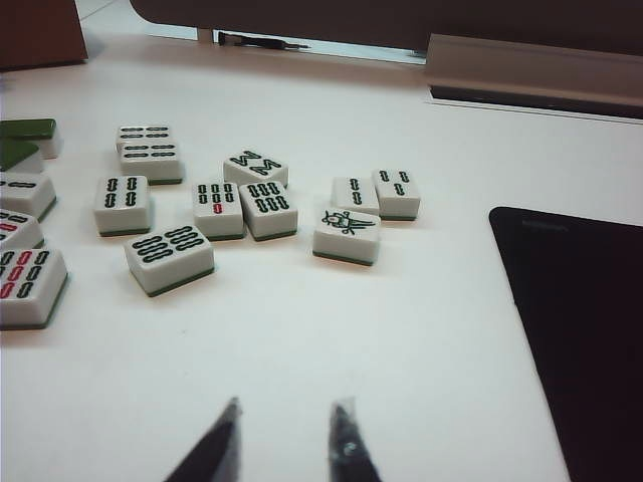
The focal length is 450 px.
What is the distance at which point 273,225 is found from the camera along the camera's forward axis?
1.054 feet

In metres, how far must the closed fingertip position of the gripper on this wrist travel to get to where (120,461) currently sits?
0.142

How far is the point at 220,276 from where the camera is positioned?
0.961 ft

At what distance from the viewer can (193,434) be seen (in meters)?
0.209

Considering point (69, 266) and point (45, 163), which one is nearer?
point (69, 266)

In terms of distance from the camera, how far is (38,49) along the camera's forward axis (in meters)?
0.536

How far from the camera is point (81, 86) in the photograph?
0.518m

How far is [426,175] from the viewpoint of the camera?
1.404 feet

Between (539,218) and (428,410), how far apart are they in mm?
221

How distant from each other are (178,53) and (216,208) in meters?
0.425

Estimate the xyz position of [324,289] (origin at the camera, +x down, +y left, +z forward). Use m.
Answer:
(0.031, 0.004, 0.292)

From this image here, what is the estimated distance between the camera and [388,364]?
25.1cm

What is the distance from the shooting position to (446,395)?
0.238 meters

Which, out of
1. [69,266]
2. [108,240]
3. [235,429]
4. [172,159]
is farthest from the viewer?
[172,159]

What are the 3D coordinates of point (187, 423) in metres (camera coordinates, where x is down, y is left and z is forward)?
(0.084, 0.066, 0.213)

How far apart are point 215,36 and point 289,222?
0.499m

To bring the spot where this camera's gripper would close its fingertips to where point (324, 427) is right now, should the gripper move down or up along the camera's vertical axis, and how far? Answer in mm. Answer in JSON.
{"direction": "down", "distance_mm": 50}

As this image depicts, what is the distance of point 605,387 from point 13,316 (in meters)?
0.317

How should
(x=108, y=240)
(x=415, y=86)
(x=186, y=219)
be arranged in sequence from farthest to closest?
(x=415, y=86) > (x=186, y=219) > (x=108, y=240)

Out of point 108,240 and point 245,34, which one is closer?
point 108,240

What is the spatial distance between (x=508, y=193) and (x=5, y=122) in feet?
1.455

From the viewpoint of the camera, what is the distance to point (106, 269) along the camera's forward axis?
288 mm

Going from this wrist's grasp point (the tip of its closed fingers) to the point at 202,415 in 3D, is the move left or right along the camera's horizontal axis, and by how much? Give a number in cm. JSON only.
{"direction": "left", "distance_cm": 5.1}

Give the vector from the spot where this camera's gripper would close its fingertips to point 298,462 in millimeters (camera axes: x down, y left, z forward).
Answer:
(60, 5, 109)

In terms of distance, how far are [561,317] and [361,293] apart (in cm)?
12.6

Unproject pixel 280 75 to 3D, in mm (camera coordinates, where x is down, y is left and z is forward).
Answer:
(-222, 65, 608)

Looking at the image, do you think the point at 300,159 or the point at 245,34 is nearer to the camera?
the point at 300,159
